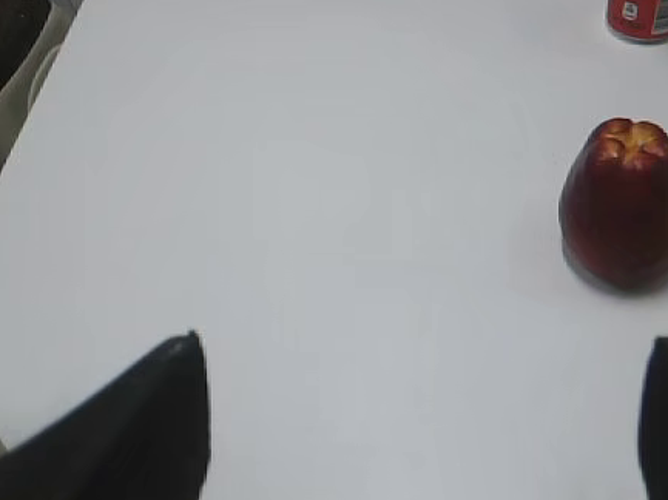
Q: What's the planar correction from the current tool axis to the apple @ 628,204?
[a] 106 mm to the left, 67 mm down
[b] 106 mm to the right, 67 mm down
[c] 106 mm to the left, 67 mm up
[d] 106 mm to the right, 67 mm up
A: b
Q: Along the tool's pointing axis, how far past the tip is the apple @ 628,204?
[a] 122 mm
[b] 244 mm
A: b
